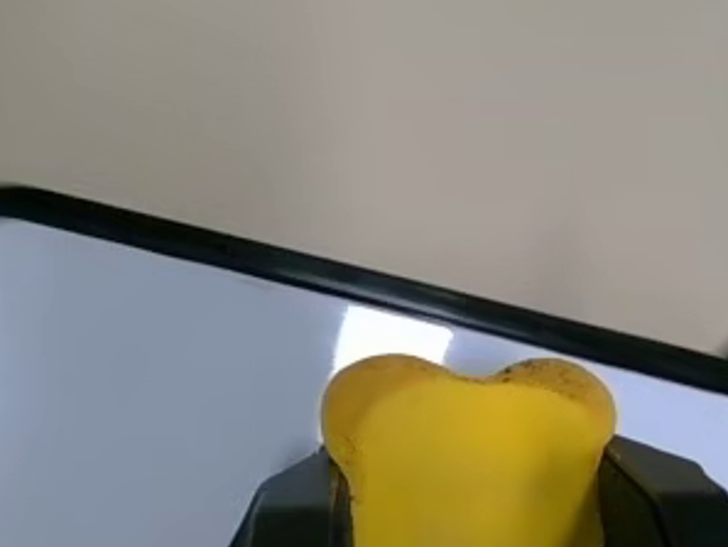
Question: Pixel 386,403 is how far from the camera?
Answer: 94 mm

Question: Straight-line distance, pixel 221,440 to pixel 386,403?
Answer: 23 mm

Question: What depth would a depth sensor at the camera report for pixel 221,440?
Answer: 106 mm

